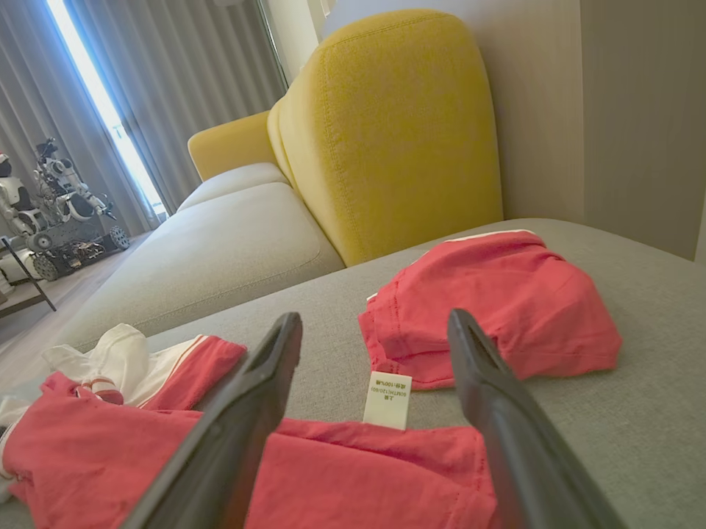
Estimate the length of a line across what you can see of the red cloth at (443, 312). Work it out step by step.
Physical size ≈ 17.4 cm
Edges: (359, 320), (599, 298)
Apparent size = sqrt((599 - 359)^2 + (320 - 298)^2) = 241 px
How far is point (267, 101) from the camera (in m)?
3.346
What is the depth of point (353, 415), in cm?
24.4
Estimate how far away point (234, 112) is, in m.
3.314
